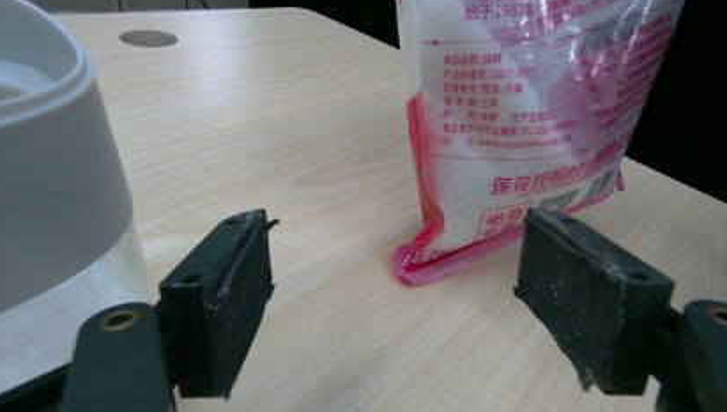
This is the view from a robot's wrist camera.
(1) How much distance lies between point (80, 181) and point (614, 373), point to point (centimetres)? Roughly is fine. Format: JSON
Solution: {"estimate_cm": 11}
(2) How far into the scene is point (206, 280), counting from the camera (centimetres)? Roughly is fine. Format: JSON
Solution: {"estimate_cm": 7}
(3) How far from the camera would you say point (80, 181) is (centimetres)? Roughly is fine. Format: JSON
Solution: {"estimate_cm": 7}
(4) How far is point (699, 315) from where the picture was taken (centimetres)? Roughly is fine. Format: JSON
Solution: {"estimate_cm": 6}
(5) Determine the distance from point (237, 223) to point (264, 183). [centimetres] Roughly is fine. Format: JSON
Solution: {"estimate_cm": 14}
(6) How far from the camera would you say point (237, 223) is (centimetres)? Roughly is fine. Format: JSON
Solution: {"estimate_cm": 9}
